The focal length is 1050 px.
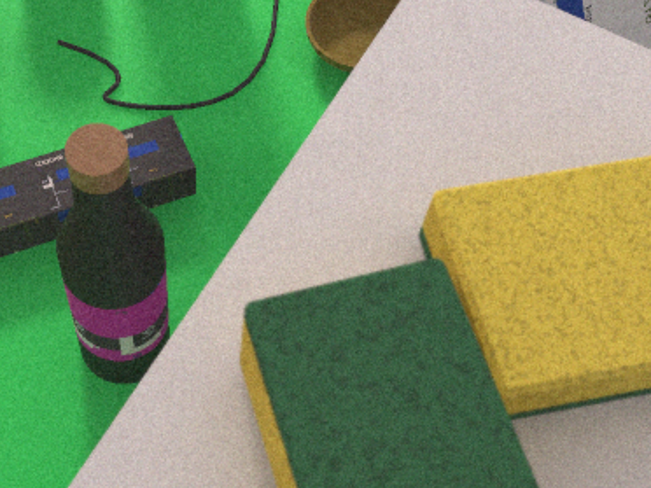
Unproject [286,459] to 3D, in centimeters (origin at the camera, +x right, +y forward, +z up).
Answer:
(-1.1, 27.8, -5.7)

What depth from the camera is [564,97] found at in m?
0.388

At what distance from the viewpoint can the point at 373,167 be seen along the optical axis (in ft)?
1.197

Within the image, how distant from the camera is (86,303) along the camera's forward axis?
1.895ft

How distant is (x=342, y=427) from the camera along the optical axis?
276 mm

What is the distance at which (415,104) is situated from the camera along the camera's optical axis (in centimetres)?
38.0

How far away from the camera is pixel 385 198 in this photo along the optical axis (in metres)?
0.359

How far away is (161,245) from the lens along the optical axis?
0.572m

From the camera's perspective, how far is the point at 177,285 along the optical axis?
0.717 m

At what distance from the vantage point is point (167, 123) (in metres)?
0.738
